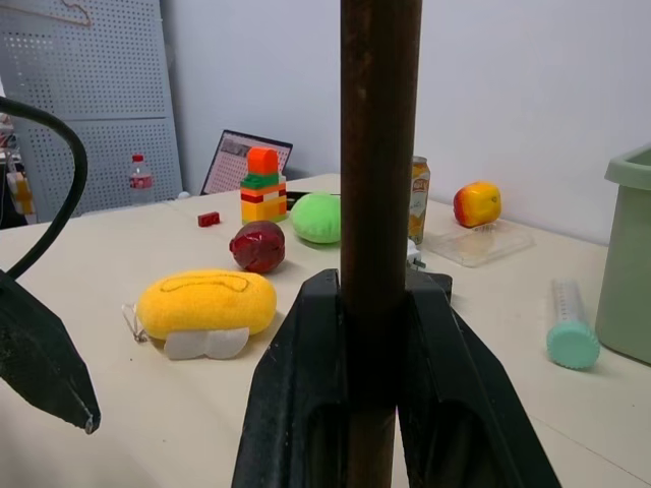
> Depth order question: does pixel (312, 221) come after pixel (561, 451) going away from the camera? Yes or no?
yes
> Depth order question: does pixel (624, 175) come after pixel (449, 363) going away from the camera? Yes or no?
yes
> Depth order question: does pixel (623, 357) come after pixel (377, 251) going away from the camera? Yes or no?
yes
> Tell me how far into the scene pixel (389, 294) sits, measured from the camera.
7.5 centimetres
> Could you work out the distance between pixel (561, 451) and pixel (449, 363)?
24.6 centimetres
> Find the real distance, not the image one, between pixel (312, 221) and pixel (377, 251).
48.8 centimetres
